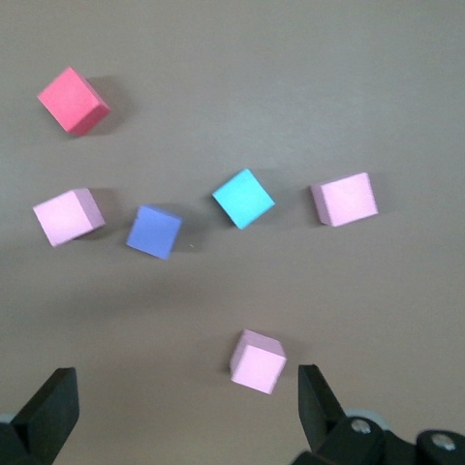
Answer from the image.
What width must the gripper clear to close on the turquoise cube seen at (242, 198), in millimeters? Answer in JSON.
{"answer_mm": 60}
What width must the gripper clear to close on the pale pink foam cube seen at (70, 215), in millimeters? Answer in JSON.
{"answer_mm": 58}
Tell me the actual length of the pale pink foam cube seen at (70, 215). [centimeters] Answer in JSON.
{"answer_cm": 8}
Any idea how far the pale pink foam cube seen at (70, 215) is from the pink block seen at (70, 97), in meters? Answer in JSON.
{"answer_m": 0.15}
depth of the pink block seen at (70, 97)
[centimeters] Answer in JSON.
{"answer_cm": 49}
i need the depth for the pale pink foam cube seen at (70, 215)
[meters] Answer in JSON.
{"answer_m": 0.51}
